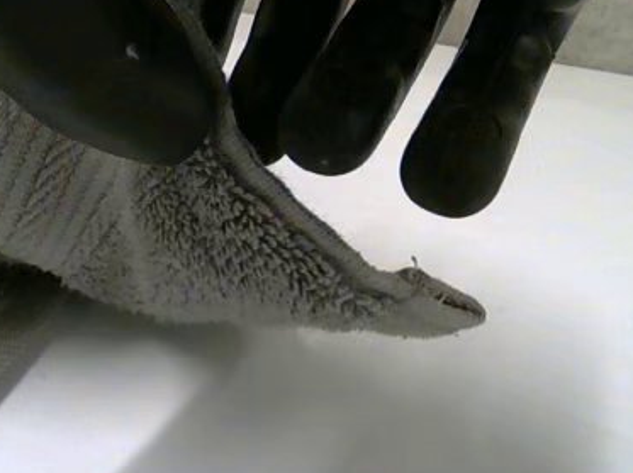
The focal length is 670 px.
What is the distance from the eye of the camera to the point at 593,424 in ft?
0.603

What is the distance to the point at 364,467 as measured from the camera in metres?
0.161

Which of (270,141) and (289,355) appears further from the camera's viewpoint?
(289,355)

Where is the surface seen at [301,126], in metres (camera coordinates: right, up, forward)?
(-0.003, 0.018, 0.111)

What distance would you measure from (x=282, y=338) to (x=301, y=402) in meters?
0.024

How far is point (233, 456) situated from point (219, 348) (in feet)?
0.116

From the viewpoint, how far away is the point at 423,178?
0.115 m

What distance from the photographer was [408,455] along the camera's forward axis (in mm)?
166

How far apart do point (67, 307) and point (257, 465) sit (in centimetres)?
7.3

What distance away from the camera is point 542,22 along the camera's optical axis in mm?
117

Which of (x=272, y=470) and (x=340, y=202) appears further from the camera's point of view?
(x=340, y=202)

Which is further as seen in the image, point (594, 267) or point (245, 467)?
point (594, 267)

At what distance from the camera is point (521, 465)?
16.8 cm

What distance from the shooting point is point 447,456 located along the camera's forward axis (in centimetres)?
16.7

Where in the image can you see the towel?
(28, 199)

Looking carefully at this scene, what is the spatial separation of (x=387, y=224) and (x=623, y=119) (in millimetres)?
282

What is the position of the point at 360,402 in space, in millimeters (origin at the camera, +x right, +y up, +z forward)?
(11, -43, 179)

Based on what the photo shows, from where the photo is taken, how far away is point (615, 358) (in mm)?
212
